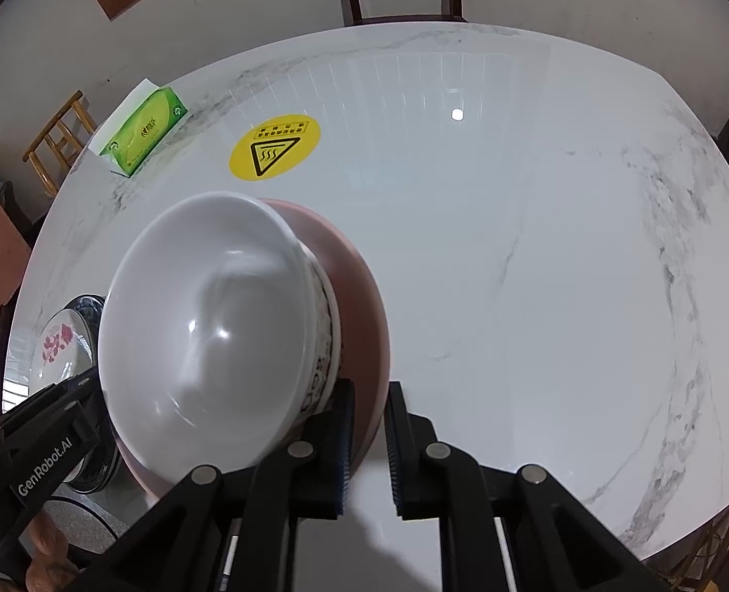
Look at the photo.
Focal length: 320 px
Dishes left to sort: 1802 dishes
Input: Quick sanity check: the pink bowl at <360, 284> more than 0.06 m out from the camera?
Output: Yes
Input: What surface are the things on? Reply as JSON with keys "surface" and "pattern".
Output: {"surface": "table", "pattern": "white marble"}
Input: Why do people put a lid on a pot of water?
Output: A lid keeps the heat in so the water boils faster.
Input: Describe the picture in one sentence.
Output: A black gripper is at a stack of bowls, white over pink, on a white marbled table with a green tissue pack and a yellow warning sticker.
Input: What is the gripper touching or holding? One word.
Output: Bowl
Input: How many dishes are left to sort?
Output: There are 1802 dishes left to sort.
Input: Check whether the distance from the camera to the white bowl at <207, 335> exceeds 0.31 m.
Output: No
